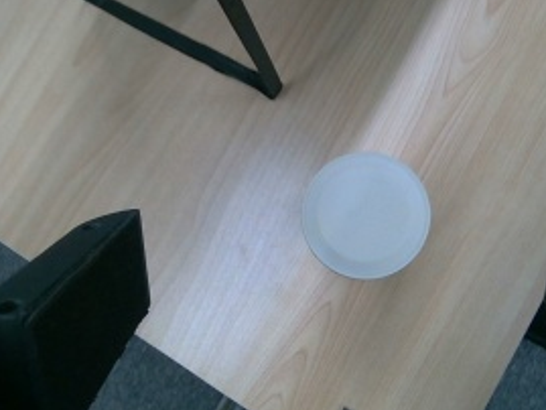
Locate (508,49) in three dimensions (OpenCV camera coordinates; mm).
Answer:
(205, -136, 368)

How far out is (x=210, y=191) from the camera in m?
0.410

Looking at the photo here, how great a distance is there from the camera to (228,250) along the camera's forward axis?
0.400 m

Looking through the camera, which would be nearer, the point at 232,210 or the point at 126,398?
the point at 232,210

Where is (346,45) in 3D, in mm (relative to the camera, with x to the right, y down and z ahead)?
(67, -146, 397)

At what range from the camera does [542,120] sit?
0.357m

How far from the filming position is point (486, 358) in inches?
13.69

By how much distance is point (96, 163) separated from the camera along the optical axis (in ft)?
1.423

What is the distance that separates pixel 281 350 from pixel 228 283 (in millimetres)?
74

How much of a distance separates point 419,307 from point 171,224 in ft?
0.761

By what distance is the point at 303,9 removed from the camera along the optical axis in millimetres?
408

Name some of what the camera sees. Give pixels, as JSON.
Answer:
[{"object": "white lid", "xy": [366, 216]}]

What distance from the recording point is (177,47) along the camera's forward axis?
0.428 meters

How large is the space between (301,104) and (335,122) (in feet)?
0.119

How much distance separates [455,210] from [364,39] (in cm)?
17.4

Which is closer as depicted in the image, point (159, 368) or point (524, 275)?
point (524, 275)

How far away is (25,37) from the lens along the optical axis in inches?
18.26
